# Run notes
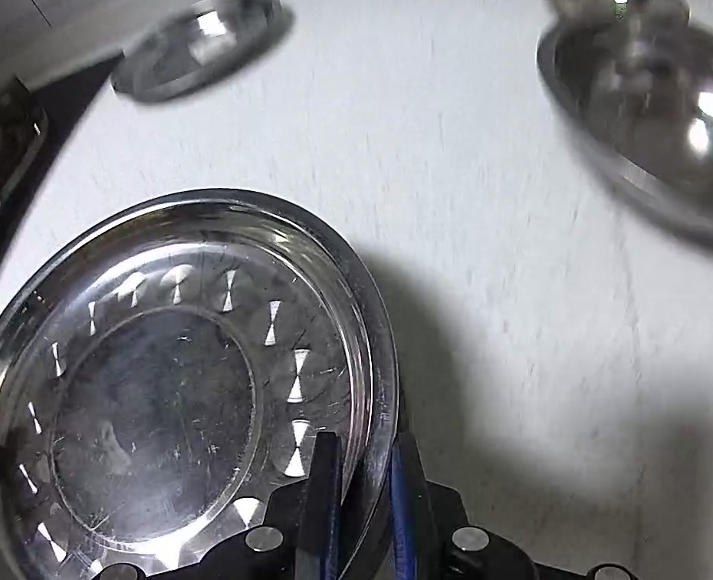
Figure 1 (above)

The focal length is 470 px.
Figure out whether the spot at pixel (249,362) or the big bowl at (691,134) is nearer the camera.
spot at pixel (249,362)

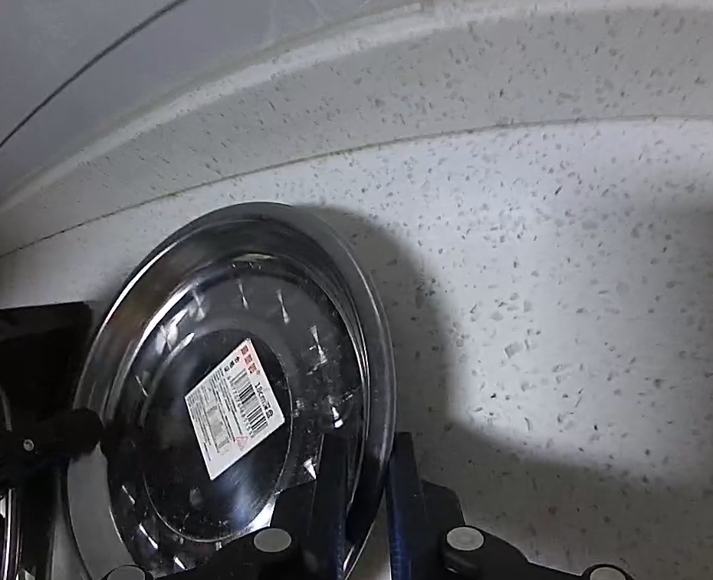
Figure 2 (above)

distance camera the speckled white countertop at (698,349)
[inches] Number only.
4.0

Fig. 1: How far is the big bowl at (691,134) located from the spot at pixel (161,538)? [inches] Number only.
12.2

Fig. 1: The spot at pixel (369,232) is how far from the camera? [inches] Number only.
8.8

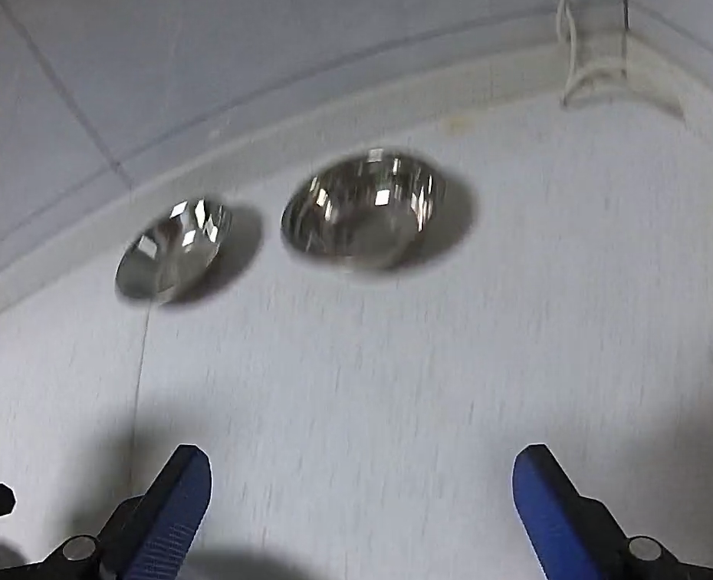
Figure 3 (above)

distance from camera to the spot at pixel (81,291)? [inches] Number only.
18.3

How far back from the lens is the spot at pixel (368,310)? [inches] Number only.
12.7

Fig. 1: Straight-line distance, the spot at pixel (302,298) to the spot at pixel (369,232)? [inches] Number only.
3.3

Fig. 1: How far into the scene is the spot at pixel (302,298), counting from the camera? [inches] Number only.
5.8

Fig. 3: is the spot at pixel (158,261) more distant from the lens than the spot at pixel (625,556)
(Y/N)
Y.

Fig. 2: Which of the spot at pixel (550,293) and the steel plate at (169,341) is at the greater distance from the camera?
steel plate at (169,341)

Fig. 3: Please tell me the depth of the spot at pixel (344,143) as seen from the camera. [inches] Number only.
17.2

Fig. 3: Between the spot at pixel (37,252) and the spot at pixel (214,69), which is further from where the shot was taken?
spot at pixel (37,252)

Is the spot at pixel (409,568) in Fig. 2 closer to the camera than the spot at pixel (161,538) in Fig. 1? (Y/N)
Y.

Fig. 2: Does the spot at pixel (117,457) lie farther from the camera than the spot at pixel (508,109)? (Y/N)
Y.

